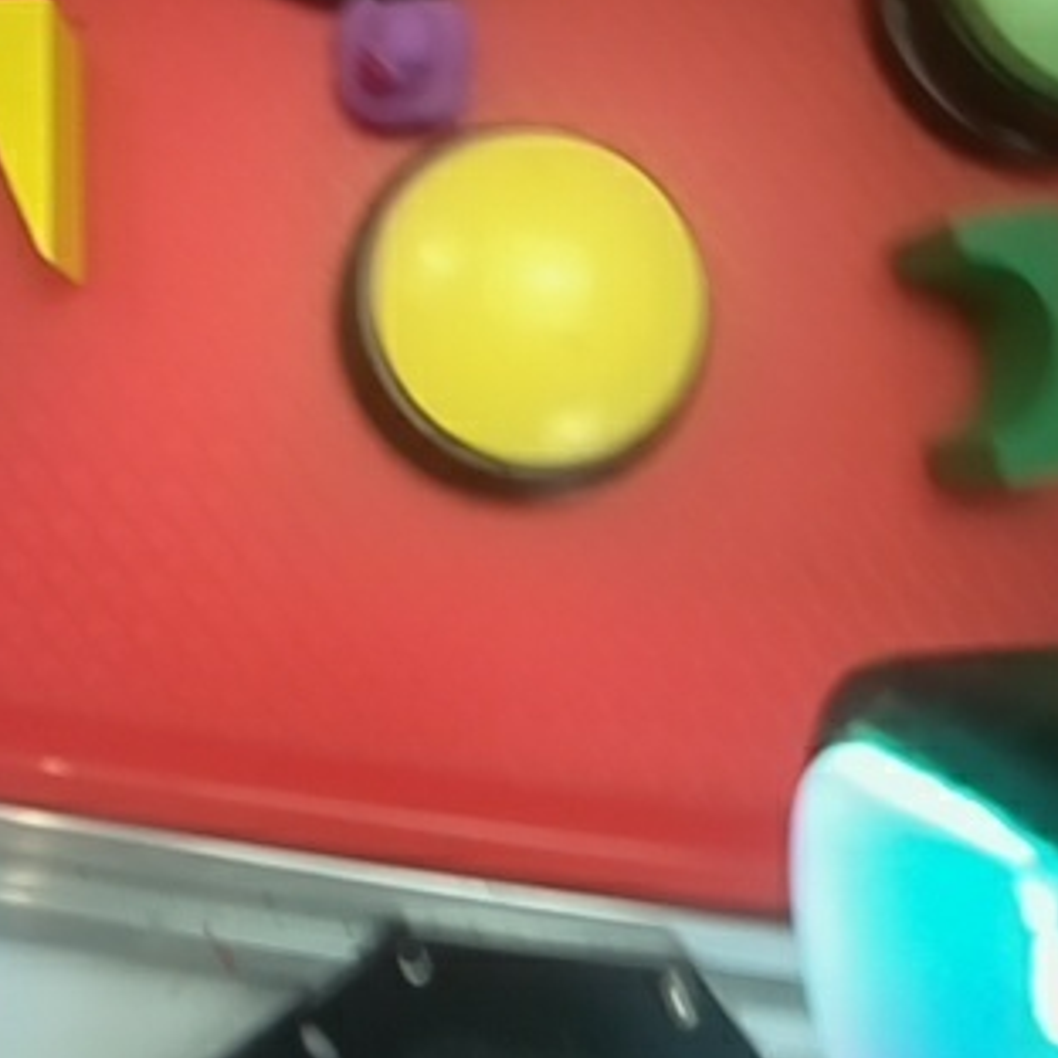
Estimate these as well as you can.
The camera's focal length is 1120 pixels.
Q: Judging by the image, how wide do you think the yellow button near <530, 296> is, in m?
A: 0.076 m wide.
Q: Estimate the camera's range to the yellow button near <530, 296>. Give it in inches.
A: Approximately 9.5 in.
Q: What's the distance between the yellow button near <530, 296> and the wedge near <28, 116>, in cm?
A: approx 11.6 cm
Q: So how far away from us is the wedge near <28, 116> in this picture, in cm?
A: 24.1 cm or so.
